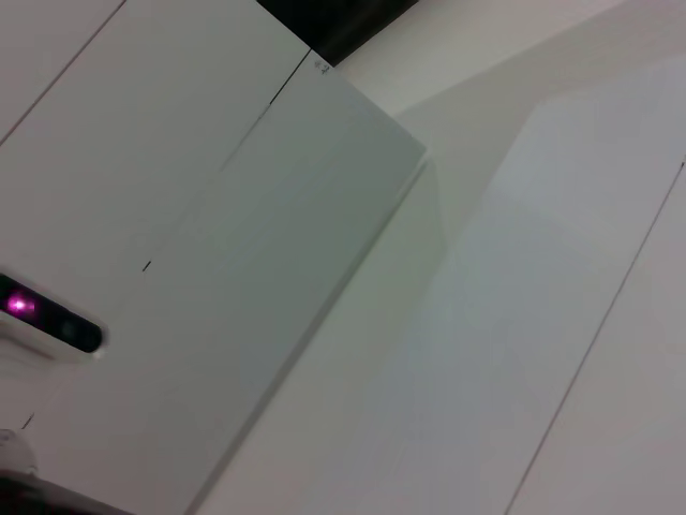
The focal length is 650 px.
1. Hey, which is nearer the camera, the point at (336, 35) or the point at (427, 81)?
point at (427, 81)
2. Find the depth of the point at (461, 25). [feet] Number only.
5.2
3. How far is the point at (414, 26) from where the picture was taken, in feet? Number only.
6.3
4. how far the point at (336, 35) from the point at (220, 476)
[feet] Number only.
6.2
5. How far does the point at (269, 164) sit from the point at (159, 167), in feet? Number only.
0.6
6. What depth does the camera see the point at (220, 476) at, in feet? Number only.
3.9
7. How far from the camera would you say the point at (159, 167) is, in feet? Number only.
3.8
